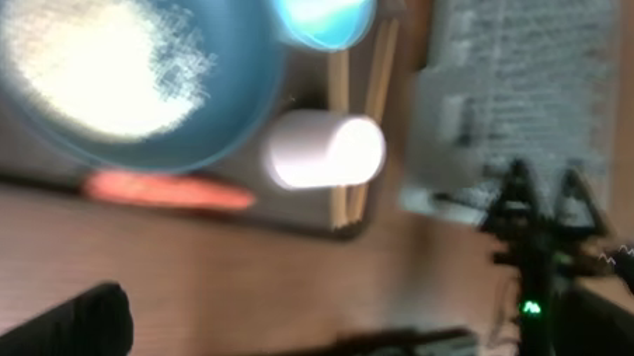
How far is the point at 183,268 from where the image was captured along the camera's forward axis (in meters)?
0.38

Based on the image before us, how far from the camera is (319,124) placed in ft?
1.29

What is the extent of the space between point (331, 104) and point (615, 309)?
40.9cm

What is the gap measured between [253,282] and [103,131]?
0.617 feet

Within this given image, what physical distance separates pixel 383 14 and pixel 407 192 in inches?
8.47

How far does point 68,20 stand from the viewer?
29.7 centimetres

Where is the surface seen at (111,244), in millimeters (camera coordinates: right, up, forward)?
(-147, -47, 338)

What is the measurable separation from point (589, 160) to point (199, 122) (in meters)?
0.74

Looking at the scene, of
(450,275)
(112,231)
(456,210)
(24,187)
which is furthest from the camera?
(450,275)

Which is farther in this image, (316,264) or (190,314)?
(316,264)

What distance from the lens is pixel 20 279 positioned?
30.2cm

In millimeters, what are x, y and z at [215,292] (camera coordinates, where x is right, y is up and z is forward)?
(-86, -96, 398)

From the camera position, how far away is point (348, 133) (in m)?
0.38

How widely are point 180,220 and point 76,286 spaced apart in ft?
0.27

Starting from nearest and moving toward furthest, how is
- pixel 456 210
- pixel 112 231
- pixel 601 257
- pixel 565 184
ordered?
pixel 112 231, pixel 601 257, pixel 565 184, pixel 456 210

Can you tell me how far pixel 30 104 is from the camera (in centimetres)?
28.3

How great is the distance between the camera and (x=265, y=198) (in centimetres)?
42.4

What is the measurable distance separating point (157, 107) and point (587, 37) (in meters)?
0.77

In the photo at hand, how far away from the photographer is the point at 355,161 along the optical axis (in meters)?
0.38

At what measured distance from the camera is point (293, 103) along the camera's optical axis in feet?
1.44

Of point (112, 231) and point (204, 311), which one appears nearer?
point (112, 231)

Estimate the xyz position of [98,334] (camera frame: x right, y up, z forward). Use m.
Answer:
(-0.042, -0.030, 0.091)
